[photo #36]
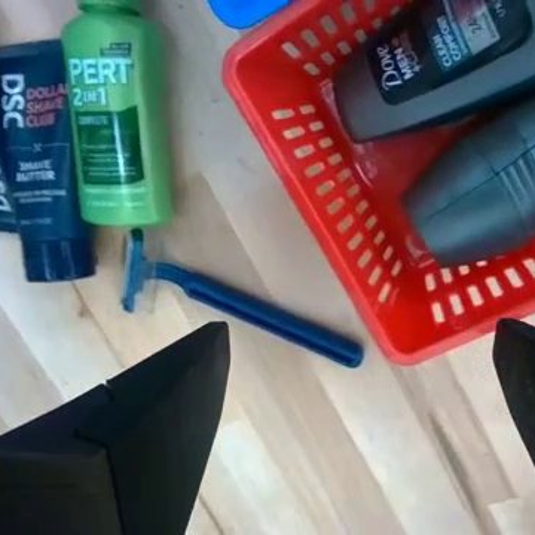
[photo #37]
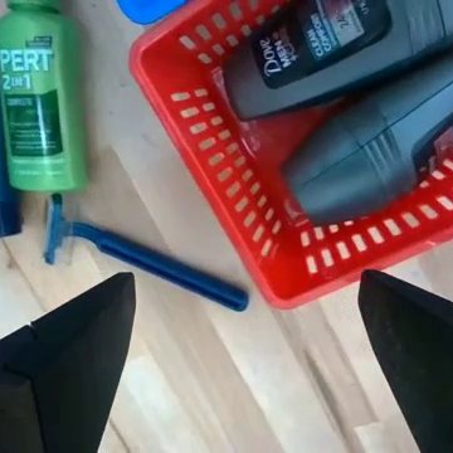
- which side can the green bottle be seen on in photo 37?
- Left
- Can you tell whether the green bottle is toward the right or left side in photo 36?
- Left
